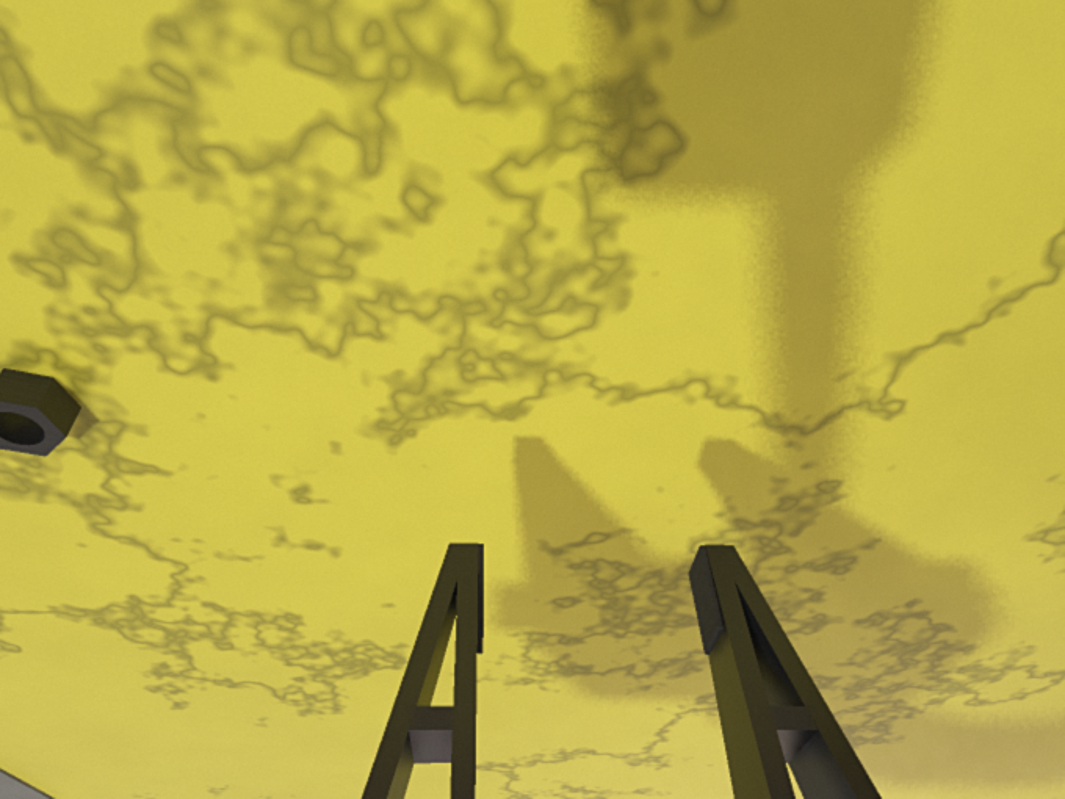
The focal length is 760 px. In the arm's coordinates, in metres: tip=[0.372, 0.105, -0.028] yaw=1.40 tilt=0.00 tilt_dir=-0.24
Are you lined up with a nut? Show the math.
Nut: at (30, 401)
Going straight down, the gripper lands at: (571, 383)
Gap right in the image ~ -0.107 m
Gap up in the image ~ 0.000 m
Image right, in the arm's axes = (cos(yaw), sin(yaw)) = (cos(1.40), sin(1.40)) = (0.170, 0.985)
Image up, in the arm's axes = (-sin(yaw), cos(yaw)) = (-0.985, 0.170)
Move = gap right * image right + gap up * image up = -0.107 * (0.170, 0.985) + 0.000 * (-0.985, 0.170) = (-0.018, -0.105) m
Target = tip + move = (0.372, 0.105) + (-0.018, -0.105) = (0.354, 0.000) m
Distance to move = sqrt((-0.018)**2 + (-0.105)**2) = 0.107 m
Lined up (within 0.02 m)? 0.107 >= 0.02, so no
